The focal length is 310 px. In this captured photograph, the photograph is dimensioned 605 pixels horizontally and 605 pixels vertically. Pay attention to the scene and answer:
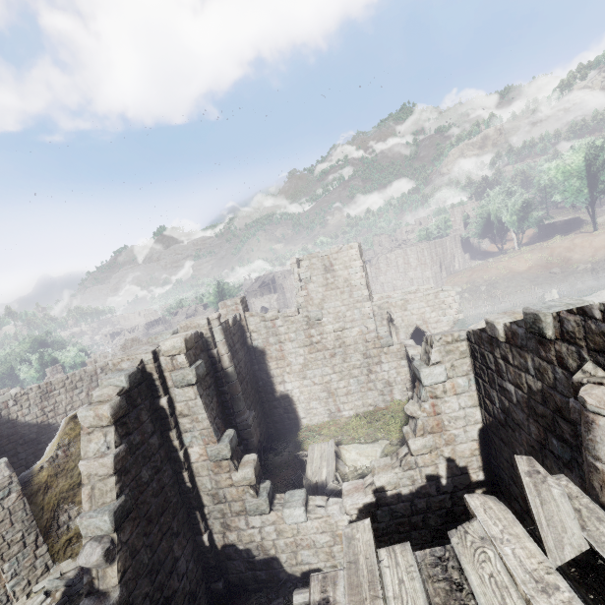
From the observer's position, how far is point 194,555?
357 inches

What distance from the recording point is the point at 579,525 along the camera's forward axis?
309 centimetres

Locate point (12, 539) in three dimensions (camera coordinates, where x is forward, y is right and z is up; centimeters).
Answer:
(1170, -1071, -877)

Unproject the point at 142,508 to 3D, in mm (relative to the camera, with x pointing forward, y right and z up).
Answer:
(7520, -3812, -4903)

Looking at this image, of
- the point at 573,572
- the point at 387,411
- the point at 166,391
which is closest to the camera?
the point at 573,572

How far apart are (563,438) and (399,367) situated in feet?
42.1

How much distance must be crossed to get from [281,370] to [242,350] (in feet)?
8.96

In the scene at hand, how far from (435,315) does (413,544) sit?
1576cm

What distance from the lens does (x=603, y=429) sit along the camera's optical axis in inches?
143

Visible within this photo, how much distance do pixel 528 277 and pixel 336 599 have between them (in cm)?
4997

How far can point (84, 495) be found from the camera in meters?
6.77

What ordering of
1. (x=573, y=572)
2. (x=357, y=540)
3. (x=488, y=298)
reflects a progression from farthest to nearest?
1. (x=488, y=298)
2. (x=357, y=540)
3. (x=573, y=572)

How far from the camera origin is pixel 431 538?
30.1 ft

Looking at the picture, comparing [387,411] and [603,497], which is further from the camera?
[387,411]

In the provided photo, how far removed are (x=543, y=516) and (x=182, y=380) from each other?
27.3ft

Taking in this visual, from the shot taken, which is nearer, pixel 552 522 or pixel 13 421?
pixel 552 522

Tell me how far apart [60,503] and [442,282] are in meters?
49.6

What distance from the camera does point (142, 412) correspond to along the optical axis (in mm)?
8298

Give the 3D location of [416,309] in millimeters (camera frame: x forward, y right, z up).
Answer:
(22549, 8208, -515)

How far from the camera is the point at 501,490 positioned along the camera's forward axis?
333 inches

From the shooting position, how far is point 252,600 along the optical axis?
9538 millimetres

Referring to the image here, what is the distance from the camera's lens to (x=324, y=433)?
17.4 m

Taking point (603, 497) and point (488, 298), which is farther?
point (488, 298)
